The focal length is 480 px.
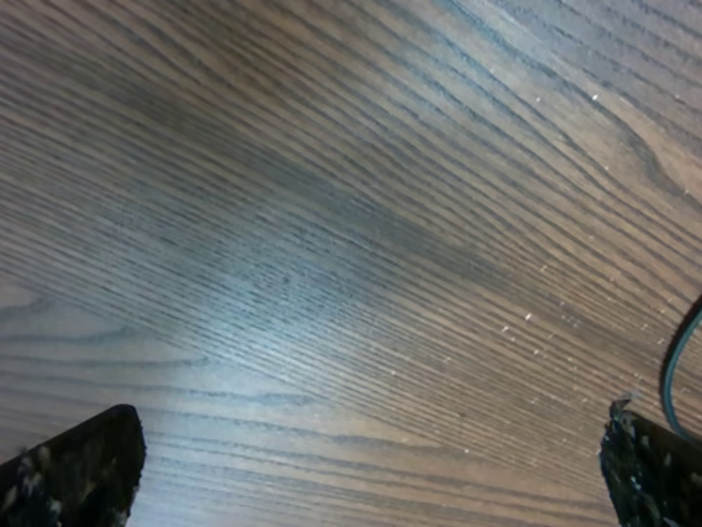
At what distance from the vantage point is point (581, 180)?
0.167 metres

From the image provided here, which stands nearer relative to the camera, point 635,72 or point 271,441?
point 635,72

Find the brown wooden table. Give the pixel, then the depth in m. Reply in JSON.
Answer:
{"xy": [272, 220], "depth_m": 0.172}

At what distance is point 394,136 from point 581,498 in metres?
0.223

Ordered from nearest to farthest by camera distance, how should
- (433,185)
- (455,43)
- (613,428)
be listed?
(613,428) < (455,43) < (433,185)

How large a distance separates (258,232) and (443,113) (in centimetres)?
7.7

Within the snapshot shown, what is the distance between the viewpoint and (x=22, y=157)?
0.524 ft

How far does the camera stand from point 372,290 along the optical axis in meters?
0.186

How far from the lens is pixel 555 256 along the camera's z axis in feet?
0.595

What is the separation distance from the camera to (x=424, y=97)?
0.503 ft

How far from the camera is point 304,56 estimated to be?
147 millimetres

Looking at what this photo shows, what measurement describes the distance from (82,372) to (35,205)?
0.239 feet

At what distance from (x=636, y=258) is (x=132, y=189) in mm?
190

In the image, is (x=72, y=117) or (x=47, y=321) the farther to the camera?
(x=47, y=321)

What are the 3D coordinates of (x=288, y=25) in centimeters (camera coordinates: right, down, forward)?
(-1.8, -7.1, 14.3)

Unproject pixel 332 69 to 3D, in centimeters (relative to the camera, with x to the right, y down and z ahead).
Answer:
(-0.5, -6.1, 14.9)

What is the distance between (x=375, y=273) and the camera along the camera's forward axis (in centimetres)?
18.3

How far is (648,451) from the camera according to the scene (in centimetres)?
7.6
